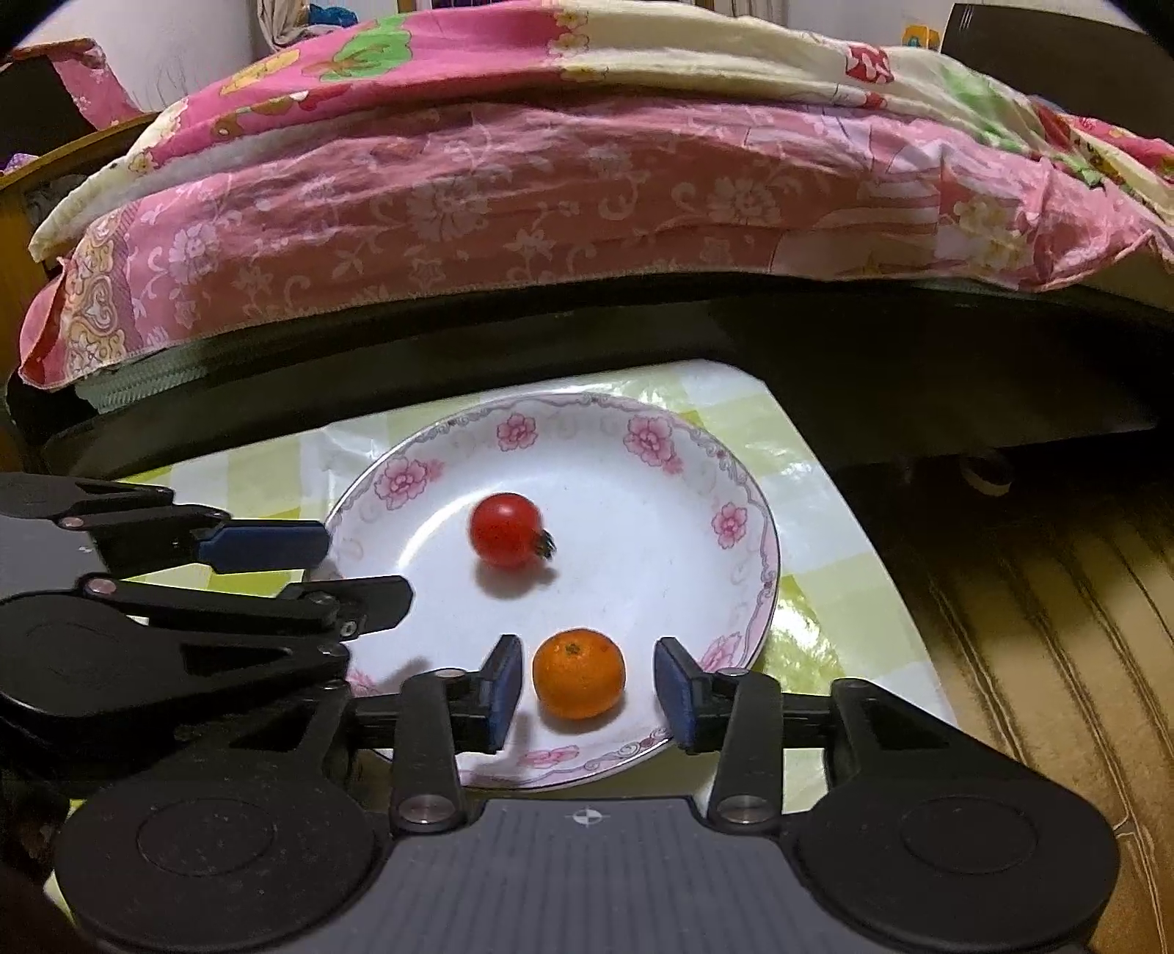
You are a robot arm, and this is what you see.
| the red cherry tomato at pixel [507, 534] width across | 2.9 centimetres |
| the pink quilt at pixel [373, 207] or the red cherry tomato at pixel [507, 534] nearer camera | The red cherry tomato |
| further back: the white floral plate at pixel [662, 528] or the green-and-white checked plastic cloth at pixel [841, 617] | The white floral plate |
